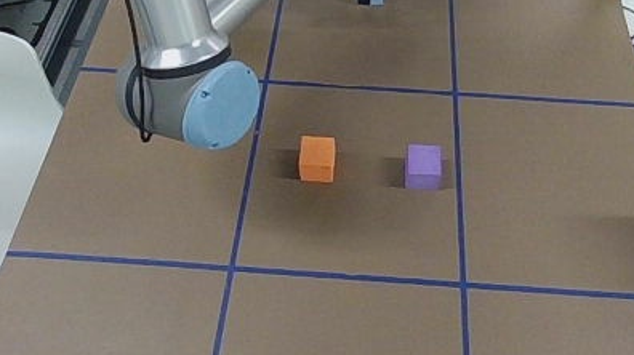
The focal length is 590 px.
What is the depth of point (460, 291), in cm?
99.5
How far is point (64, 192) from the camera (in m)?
1.096
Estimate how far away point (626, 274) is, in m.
1.011
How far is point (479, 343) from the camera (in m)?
0.948
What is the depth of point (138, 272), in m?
1.012
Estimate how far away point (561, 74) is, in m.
1.265
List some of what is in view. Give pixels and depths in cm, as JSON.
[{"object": "purple foam block", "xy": [425, 160], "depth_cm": 107.1}, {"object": "orange foam block", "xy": [317, 155], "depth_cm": 107.1}]
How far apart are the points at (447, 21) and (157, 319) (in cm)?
85.5
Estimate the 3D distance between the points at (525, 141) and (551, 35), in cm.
29.4
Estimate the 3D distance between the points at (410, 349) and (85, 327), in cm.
52.7
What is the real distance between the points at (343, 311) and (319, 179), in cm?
24.5
